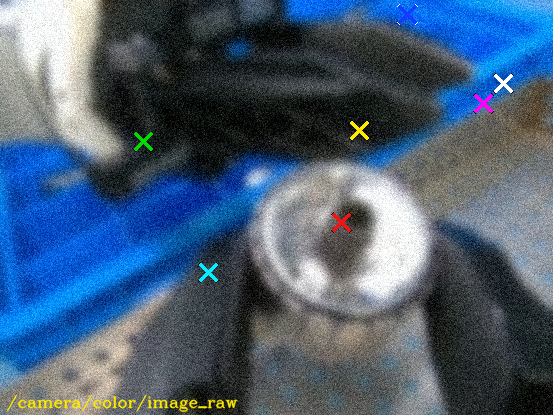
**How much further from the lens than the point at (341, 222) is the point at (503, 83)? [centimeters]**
About 18.4 cm

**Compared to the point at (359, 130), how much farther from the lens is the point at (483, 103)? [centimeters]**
About 16.8 cm

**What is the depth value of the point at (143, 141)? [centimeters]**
About 12.9 cm

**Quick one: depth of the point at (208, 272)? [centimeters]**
About 7.6 cm

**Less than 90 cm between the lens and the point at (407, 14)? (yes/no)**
Yes

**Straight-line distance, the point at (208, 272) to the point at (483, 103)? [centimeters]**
About 24.2 cm

